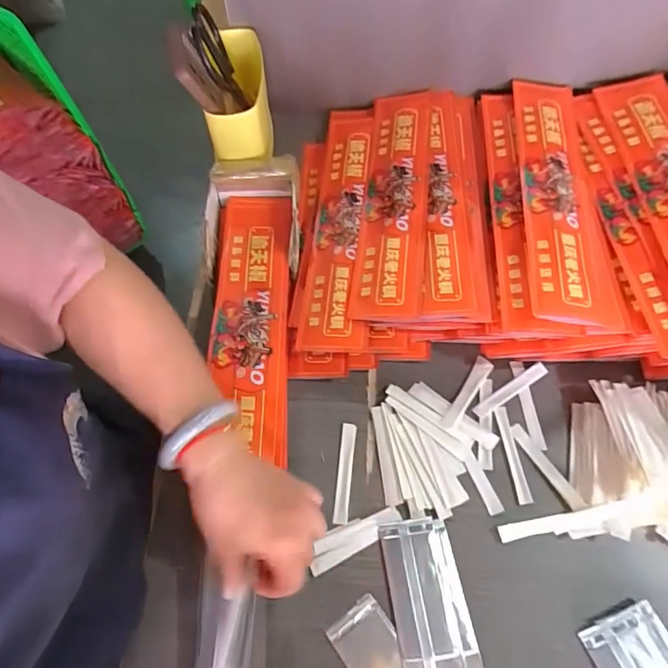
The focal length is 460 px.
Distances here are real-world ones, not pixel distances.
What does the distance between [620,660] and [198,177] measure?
62.04 inches

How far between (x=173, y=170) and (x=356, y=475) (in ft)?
5.059

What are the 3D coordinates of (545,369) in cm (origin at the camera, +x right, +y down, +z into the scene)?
(21.9, 3.7, 48.4)

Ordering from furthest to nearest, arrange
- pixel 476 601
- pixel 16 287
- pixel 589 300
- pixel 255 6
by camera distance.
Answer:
pixel 255 6 → pixel 589 300 → pixel 476 601 → pixel 16 287

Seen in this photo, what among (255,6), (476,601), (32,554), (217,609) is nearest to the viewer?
(32,554)

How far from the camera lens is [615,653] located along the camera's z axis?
377mm

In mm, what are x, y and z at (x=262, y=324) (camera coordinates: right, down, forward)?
(-73, -10, 471)

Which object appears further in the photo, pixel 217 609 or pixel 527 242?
pixel 527 242

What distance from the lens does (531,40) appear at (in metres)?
0.542

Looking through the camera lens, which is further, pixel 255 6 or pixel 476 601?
pixel 255 6

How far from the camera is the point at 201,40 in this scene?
0.497m

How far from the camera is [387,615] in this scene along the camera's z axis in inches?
15.41

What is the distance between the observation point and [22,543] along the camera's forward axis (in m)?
0.232

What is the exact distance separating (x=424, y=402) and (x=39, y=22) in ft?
7.407

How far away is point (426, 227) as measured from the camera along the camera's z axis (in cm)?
50.3

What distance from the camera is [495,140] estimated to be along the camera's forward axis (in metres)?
0.554

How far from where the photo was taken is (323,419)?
464 mm

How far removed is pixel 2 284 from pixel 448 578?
1.324ft

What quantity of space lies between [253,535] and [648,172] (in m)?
0.528

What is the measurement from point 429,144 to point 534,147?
11.8 cm

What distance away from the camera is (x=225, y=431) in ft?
1.118

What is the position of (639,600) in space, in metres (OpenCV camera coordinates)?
(0.253, 0.221, 0.392)
